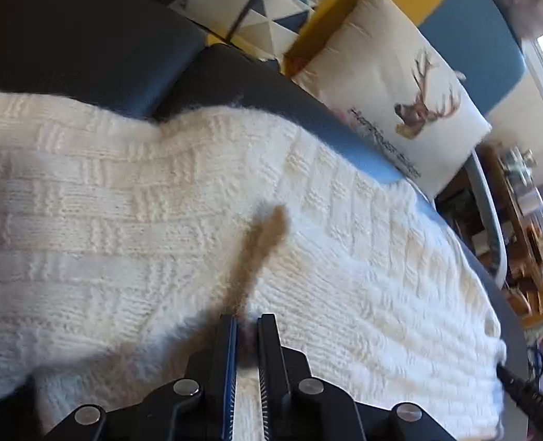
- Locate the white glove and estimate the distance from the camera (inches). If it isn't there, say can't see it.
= can't see it
